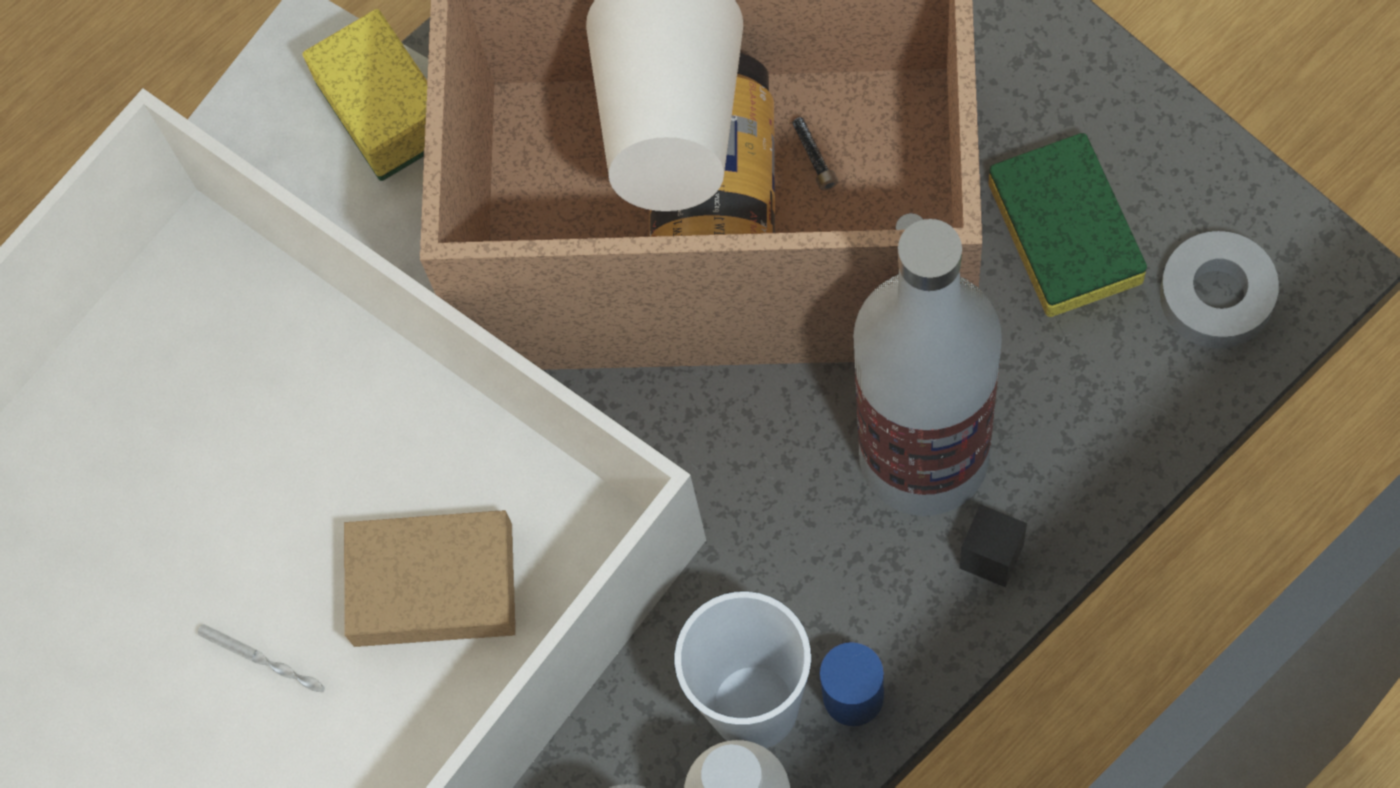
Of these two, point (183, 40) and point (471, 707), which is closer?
point (471, 707)

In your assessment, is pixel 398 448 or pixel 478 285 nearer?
pixel 478 285

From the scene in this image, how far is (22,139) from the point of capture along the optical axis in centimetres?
260.0

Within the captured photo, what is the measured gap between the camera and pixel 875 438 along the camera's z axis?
1.372 metres

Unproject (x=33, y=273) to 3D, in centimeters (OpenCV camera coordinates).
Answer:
(-38.6, -7.0, 146.3)

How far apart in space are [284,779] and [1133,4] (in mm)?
1449

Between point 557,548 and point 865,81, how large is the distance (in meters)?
0.349

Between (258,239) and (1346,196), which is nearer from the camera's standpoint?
(258,239)

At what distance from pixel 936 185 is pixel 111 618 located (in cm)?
55.3

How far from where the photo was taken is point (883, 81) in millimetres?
1557

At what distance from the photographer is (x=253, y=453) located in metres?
1.502

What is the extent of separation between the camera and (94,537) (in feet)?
4.893

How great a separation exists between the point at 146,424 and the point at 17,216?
113.4cm

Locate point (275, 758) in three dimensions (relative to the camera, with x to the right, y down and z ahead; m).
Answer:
(-0.242, 0.207, 1.437)

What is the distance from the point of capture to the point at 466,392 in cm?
150.6

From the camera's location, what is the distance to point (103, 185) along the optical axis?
57.93 inches

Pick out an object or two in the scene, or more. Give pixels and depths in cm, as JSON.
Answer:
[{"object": "sponge", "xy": [1067, 224], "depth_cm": 149.1}, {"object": "cylinder", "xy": [852, 684], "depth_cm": 137.5}]

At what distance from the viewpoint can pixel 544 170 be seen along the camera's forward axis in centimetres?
155.3
